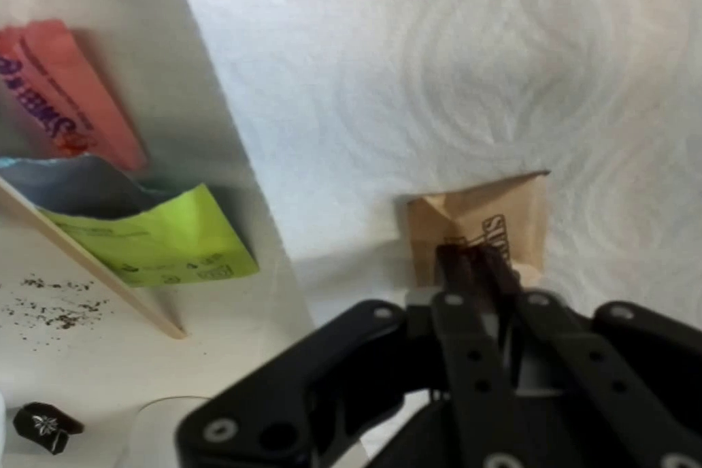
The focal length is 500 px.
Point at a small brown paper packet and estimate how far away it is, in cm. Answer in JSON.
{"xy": [529, 218], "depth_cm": 16.0}
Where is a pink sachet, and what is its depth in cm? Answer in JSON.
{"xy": [62, 94], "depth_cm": 13.8}
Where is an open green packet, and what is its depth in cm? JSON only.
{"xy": [161, 239], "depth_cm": 15.0}
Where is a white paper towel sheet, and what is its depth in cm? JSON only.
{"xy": [651, 156], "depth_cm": 15.0}
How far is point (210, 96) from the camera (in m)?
0.147
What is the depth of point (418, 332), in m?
0.123
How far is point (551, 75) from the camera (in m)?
0.134
